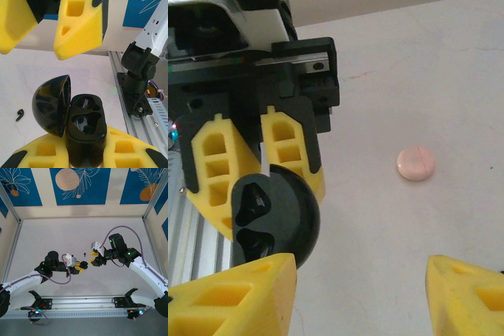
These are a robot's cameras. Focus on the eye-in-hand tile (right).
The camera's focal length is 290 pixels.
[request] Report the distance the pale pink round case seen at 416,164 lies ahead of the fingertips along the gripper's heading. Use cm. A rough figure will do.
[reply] 26 centimetres
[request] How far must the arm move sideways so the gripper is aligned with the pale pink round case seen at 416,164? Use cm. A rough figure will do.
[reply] 7 centimetres right
